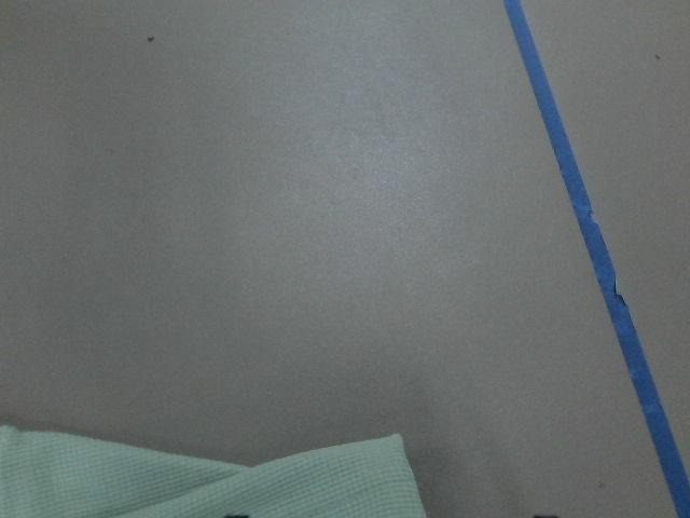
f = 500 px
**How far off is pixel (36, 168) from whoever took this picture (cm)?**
Roughly 25.9 cm from the viewpoint.

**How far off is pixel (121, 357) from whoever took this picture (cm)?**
Roughly 23.0 cm from the viewpoint.

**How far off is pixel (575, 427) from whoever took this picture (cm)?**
Roughly 22.6 cm from the viewpoint.

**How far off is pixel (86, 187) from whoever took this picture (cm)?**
Roughly 25.7 cm from the viewpoint.

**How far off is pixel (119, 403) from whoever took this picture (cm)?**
Roughly 22.3 cm from the viewpoint.

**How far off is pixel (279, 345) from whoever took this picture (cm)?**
Roughly 23.3 cm from the viewpoint.

